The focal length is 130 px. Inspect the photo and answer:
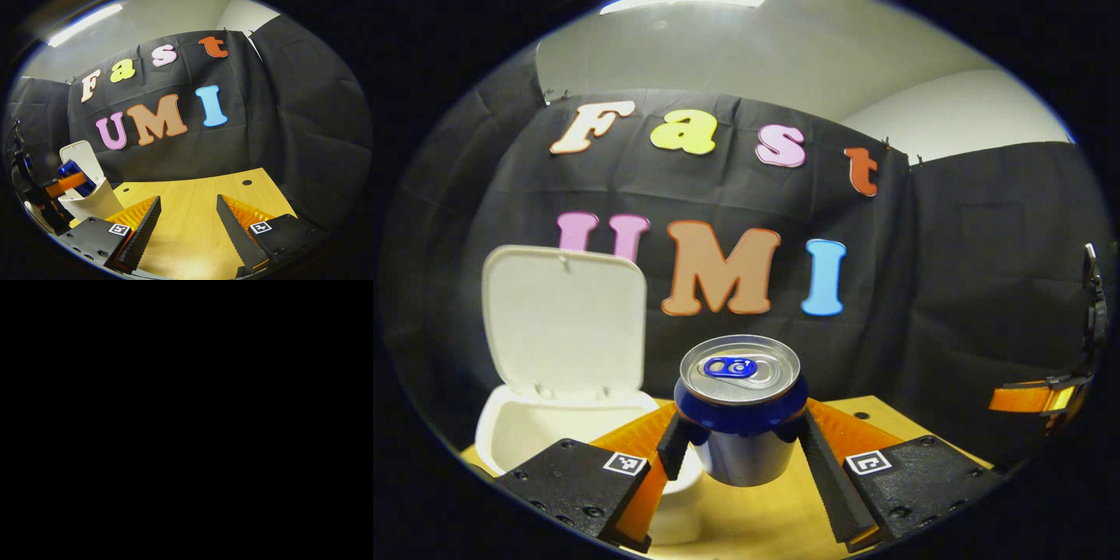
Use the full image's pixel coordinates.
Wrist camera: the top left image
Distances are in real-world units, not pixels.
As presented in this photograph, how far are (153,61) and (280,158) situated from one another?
4.311 ft

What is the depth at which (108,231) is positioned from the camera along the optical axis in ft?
0.17

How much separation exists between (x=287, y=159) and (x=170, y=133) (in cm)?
92.4

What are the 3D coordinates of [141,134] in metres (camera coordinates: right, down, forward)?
(-0.314, -0.051, 0.862)

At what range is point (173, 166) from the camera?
2.900ft

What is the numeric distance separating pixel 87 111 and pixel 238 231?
50.43 inches

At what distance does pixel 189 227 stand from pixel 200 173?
0.51m

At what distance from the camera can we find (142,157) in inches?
35.15

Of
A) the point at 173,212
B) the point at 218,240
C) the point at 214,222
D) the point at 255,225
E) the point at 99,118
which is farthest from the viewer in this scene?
the point at 99,118

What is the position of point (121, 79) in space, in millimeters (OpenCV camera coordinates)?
(-511, -568, 826)

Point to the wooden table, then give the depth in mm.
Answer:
(192, 202), 555 mm

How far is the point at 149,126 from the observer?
0.85 m

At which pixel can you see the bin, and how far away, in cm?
(95, 200), 27.5 cm

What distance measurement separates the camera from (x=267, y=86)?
747 mm

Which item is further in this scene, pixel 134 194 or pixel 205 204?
pixel 134 194

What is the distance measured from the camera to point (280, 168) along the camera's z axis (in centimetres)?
81.0

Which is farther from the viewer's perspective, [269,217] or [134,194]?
[134,194]

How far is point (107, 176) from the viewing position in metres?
0.95

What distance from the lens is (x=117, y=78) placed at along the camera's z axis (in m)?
0.83
